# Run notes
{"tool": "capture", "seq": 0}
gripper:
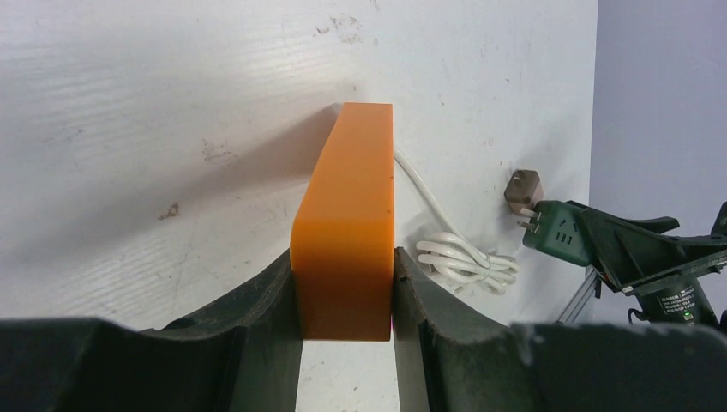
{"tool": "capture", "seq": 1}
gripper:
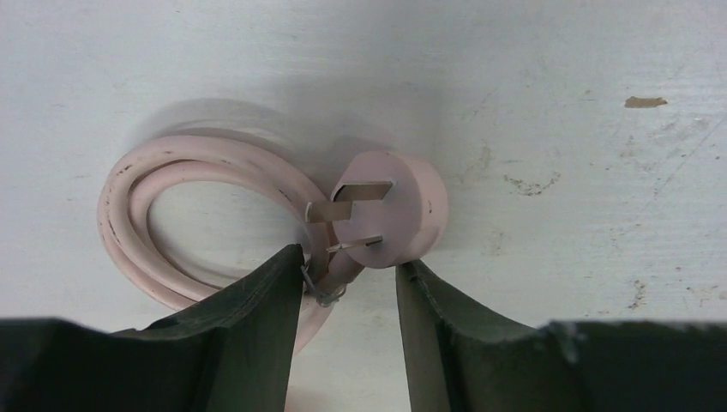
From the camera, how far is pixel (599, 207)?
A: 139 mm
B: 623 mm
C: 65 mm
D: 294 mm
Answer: A
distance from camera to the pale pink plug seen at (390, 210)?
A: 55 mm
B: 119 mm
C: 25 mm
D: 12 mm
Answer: B
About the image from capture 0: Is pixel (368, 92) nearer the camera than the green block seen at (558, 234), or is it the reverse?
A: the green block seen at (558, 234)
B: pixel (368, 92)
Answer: B
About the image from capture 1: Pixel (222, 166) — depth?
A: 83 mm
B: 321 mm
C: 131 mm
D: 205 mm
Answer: C
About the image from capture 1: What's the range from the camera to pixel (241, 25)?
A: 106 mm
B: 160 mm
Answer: A
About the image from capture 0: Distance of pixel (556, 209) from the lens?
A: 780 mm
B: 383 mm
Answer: B
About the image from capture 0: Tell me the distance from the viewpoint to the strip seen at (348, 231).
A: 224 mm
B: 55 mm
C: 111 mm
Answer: C
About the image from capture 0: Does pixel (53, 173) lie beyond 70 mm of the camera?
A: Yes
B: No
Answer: A
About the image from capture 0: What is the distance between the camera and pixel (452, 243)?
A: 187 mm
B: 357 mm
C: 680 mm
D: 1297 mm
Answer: B
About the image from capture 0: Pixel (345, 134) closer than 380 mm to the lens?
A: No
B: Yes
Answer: B
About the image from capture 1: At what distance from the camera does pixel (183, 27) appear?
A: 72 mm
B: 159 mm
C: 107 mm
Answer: C
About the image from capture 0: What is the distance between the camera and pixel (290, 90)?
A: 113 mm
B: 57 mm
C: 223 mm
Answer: C
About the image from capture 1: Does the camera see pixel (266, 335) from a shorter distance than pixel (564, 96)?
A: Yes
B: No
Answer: A
